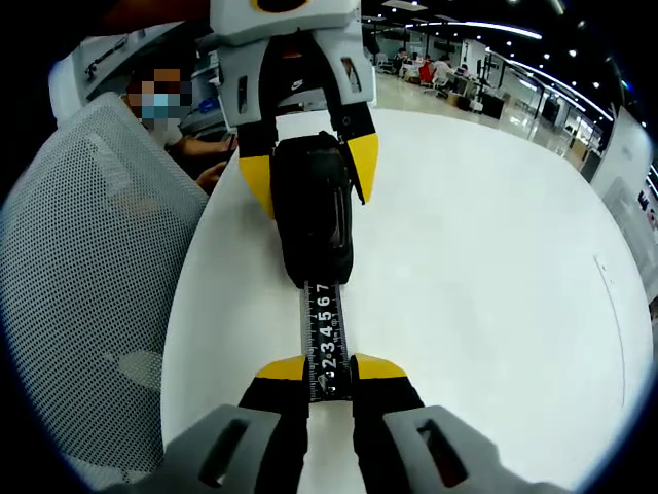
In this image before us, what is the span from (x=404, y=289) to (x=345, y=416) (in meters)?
0.095

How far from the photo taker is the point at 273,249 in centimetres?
17.5

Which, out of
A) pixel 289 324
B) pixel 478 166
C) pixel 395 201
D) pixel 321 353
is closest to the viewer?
pixel 321 353

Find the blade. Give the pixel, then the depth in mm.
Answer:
(326, 331), 120 mm

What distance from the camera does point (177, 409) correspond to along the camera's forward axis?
3.74 inches

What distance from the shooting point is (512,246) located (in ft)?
0.548

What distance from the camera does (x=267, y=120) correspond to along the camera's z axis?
0.376 ft

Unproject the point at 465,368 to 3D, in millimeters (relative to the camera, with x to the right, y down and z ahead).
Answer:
(89, 76, 110)

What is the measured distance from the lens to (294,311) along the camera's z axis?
0.143m

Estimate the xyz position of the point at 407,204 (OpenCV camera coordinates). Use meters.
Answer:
(0.075, -0.050, 0.202)

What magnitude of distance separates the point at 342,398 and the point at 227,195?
23.3 centimetres

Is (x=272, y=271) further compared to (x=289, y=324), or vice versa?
(x=272, y=271)

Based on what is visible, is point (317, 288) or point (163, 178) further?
point (163, 178)

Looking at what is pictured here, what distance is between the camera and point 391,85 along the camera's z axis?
3.385 meters

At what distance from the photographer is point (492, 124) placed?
98.96 inches

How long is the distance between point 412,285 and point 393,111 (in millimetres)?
424

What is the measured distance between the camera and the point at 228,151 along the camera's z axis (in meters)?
0.704

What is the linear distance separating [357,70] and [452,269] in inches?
6.34

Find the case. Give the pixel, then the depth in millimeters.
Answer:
(314,206), 114 millimeters
